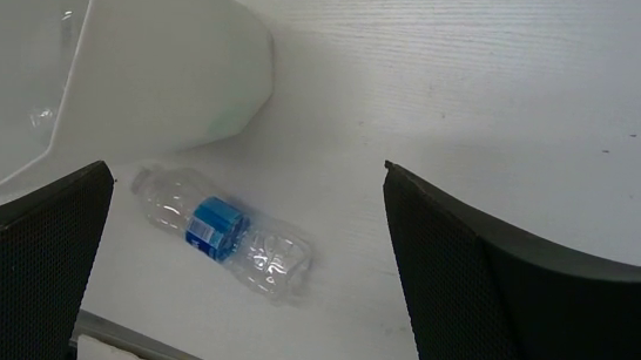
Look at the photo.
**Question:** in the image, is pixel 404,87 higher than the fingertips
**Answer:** yes

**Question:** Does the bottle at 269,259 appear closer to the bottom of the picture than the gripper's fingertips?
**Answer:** yes

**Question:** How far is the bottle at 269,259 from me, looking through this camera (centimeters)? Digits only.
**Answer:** 49.2

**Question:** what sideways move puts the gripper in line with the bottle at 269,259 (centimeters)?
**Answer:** right 0.9

